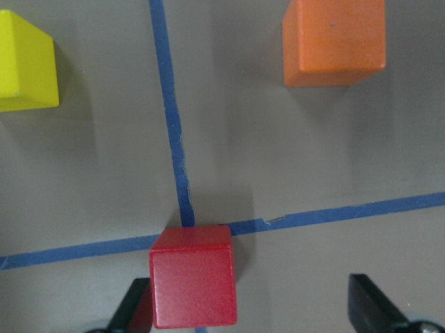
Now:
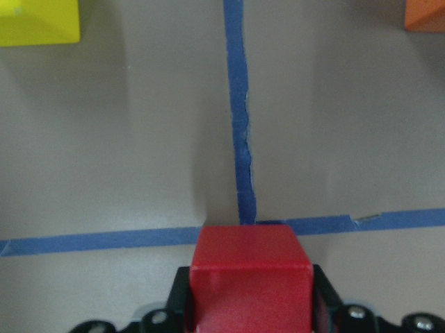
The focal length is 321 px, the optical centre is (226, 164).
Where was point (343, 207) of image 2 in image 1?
[257, 212]
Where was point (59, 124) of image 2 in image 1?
[45, 165]
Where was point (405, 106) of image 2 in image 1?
[292, 138]
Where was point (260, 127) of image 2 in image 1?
[192, 159]
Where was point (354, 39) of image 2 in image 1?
[252, 94]
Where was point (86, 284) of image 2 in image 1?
[68, 286]
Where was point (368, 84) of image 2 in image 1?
[265, 124]
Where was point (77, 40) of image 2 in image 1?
[57, 104]
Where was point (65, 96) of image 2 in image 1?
[49, 144]
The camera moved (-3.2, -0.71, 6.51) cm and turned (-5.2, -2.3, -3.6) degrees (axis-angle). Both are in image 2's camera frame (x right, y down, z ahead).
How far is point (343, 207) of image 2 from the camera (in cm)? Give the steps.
In image 1: (257, 212)
Lens distortion: small
Without the rotation = (257, 212) rotated by (5.2, 2.3, 3.6) degrees = (268, 185)
Parallax in x = 268 - 343 = -75 px
Pixels from centre = 268 - 226 = 42 px
Depth = (focal length * move right - pixels from centre * move ahead) / parallax = (321 * (-3.2) - 42 * 6.51) / (-75) = (-1027.2 - 273.42) / (-75) = -1300.62 / (-75) = 17.3 cm
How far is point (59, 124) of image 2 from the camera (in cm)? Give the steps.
In image 1: (45, 165)
Lens distortion: small
Without the rotation = (45, 165) rotated by (5.2, 2.3, 3.6) degrees = (62, 125)
Parallax in x = 62 - 59 = 3 px, too small to triangulate
Depth ≈ 17.1 cm
